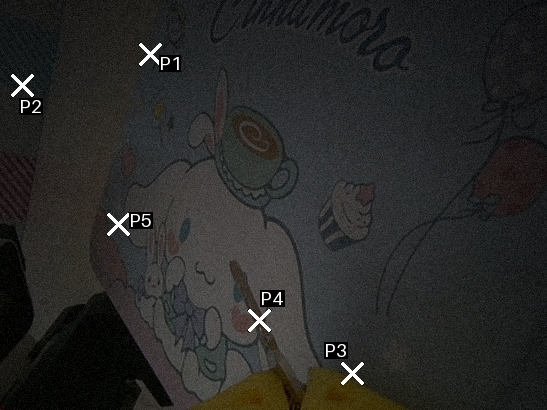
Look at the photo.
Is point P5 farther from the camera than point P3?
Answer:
Yep.
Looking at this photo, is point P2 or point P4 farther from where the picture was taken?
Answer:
Point P2 is deeper.
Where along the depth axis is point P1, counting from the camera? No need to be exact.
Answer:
About 0.19 meters.
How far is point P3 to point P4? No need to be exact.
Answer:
Around 0.03 meters, point to point.
